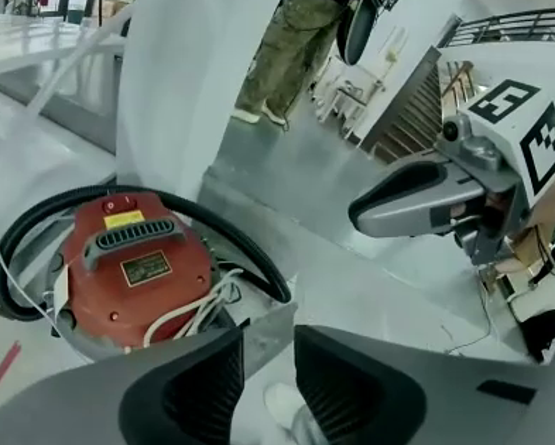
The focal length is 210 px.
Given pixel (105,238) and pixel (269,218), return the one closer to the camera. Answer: Pixel (105,238).
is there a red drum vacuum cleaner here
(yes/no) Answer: Yes.
